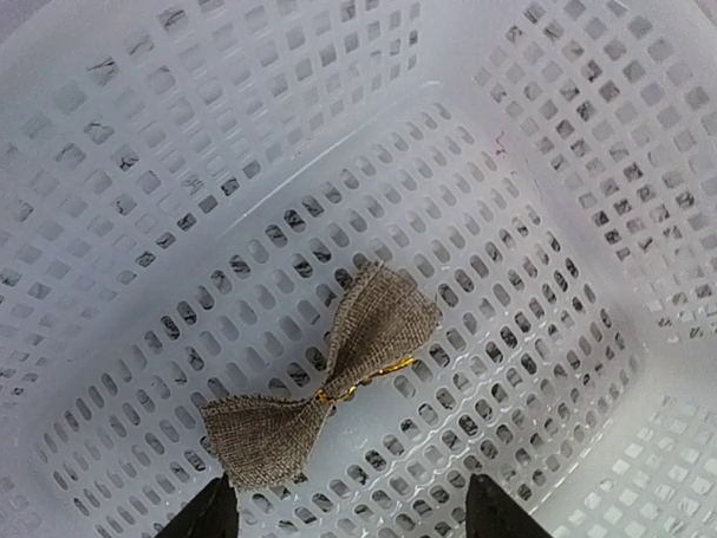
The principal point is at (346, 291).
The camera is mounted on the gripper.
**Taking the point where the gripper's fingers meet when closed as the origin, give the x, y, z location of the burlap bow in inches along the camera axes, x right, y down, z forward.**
(-1.3, 0.1, 1.9)

